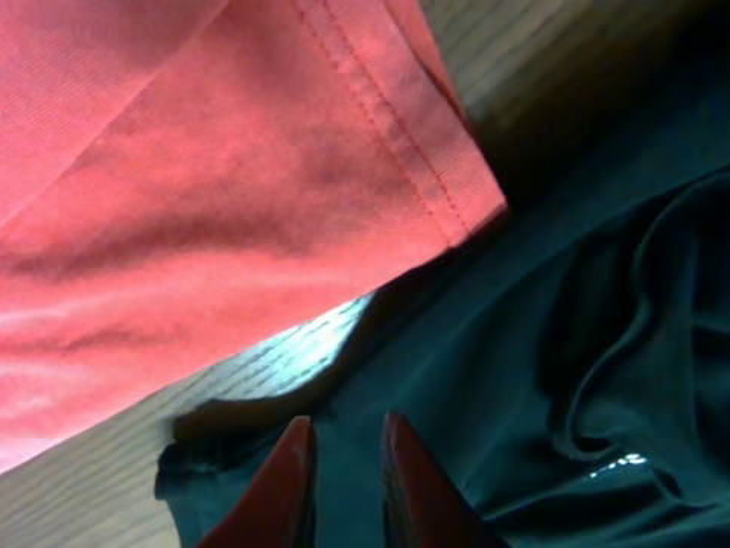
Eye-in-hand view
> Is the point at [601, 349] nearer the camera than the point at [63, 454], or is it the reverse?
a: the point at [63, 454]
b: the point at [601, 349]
b
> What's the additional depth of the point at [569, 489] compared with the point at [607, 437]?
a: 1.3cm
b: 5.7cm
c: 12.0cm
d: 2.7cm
b
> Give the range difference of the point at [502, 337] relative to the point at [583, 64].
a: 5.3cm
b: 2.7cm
b
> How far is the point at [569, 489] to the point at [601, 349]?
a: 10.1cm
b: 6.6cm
a
